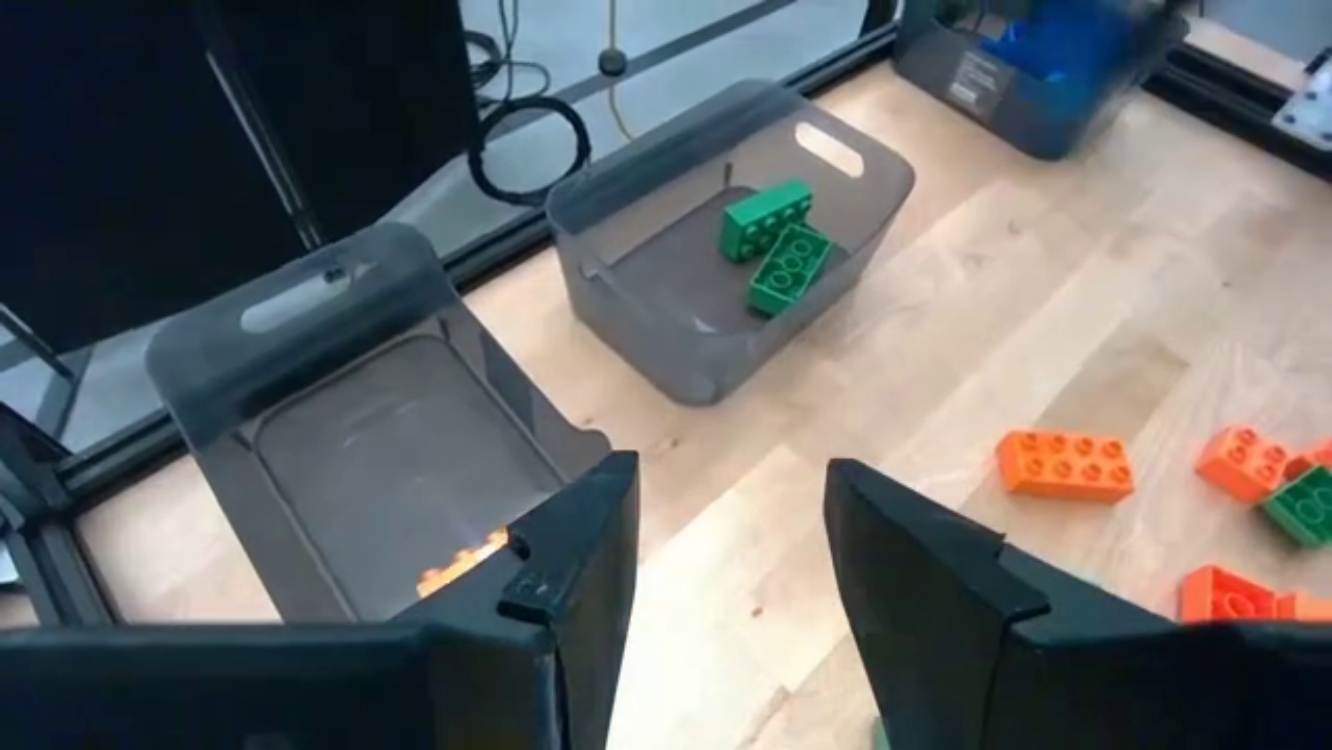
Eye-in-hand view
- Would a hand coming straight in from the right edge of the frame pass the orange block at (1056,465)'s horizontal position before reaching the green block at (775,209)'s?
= yes
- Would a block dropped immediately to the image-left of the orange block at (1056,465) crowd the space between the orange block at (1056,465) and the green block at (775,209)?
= yes
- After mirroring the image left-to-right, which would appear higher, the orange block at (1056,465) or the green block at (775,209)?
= the green block
